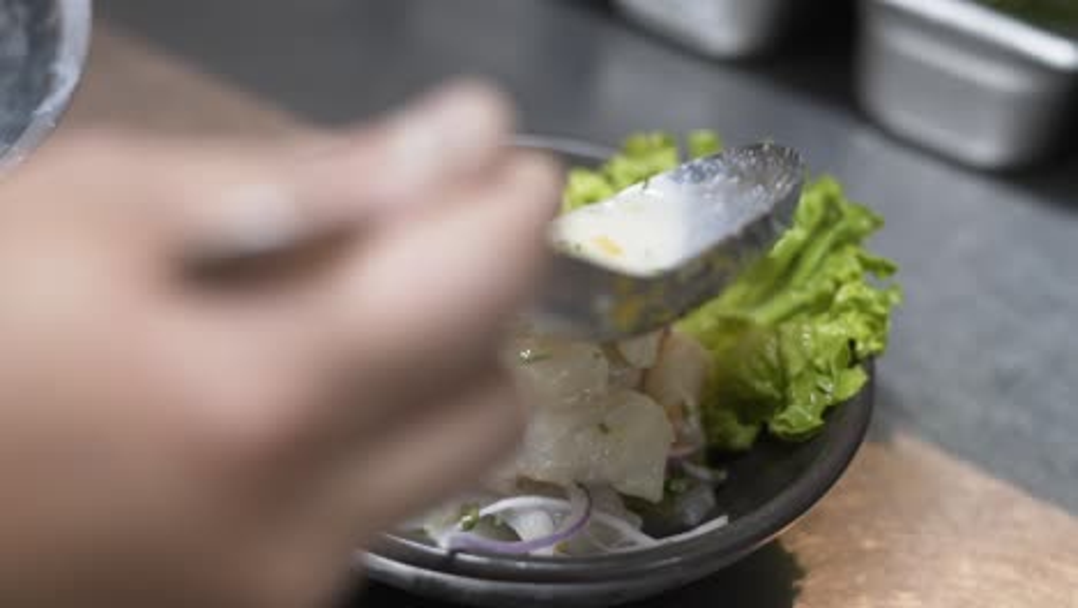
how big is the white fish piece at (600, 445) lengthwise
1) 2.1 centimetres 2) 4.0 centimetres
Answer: 2) 4.0 centimetres
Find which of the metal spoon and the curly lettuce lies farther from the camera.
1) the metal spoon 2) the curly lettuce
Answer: 2) the curly lettuce
